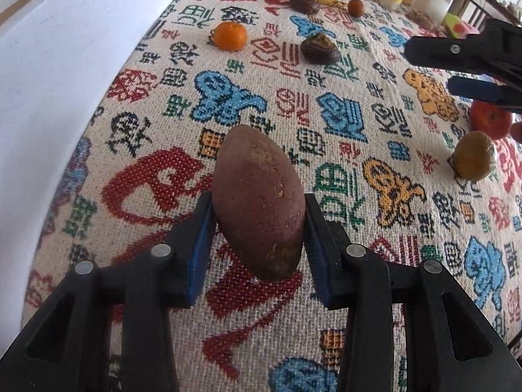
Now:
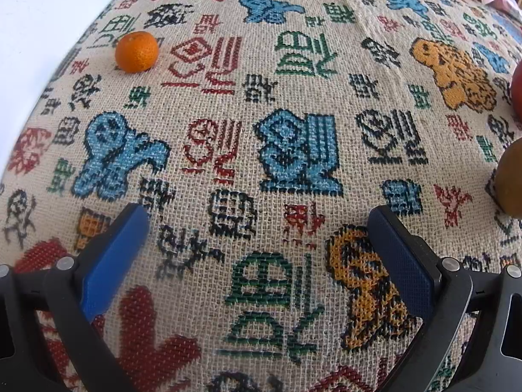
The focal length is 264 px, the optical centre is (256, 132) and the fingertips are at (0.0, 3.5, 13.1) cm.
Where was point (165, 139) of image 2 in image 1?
[262, 95]
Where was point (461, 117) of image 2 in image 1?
[432, 120]
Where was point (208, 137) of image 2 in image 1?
[290, 99]
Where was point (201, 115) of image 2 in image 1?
[283, 86]
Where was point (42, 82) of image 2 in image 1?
[137, 39]
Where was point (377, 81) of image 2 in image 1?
[382, 89]
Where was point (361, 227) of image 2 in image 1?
[379, 160]
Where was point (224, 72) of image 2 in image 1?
[292, 65]
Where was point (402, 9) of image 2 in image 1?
[399, 47]
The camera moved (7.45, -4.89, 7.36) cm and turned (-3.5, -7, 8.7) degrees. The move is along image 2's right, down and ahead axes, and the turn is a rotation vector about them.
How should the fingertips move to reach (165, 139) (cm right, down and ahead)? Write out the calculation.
Same point in image 1: (262, 95)
Lens distortion: small
With the camera's turn undone = (262, 95) rotated by (3.5, 7, -8.7) degrees = (288, 75)
Disparity in x = 288 - 165 = 123 px
Pixels from centre = 288 - 256 = 32 px
Depth = (focal length · move right - pixels from centre · move ahead) / disparity = (264 · 7.45 - 32 · 7.36) / 123 = (1966.8 - 235.52) / 123 = 1731.28 / 123 = 14.1 cm
Right of the camera ≈ -5.1 cm
Down from the camera ≈ 0.4 cm
From the fingertips = (right, down, depth) - fingertips = (-5.1, 0.4, 14.1) - (0.0, 3.5, 13.1) = (-5.1, -3.1, 1.0) cm
Between the fingers? no
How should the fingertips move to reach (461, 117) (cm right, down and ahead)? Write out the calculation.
Same point in image 1: (432, 120)
Lens distortion: too large to triangulate
Depth ≈ 14.7 cm
Right of the camera ≈ 14.7 cm
Down from the camera ≈ -1.0 cm
From the fingertips = (right, down, depth) - fingertips = (14.7, -1.0, 14.7) - (0.0, 3.5, 13.1) = (14.7, -4.5, 1.6) cm
Between the fingers? no
